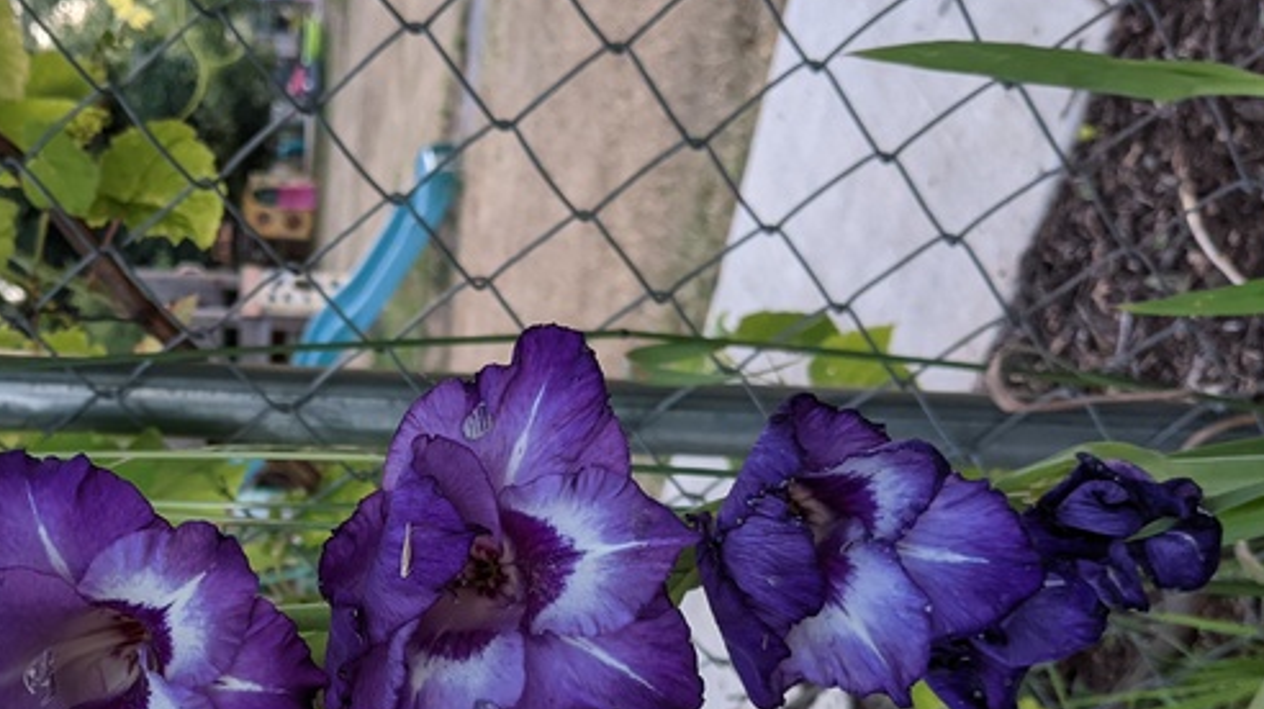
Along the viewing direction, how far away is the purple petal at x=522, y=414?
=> Approximately 696 mm.
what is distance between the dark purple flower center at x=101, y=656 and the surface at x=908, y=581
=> Approximately 224 mm.
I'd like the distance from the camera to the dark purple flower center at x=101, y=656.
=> Approximately 705 mm.
